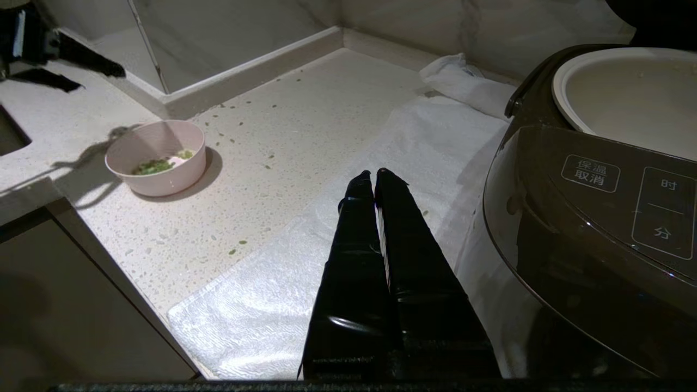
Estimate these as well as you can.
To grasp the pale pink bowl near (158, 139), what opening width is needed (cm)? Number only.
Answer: 11.9
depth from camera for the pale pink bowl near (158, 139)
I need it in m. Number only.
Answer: 0.495
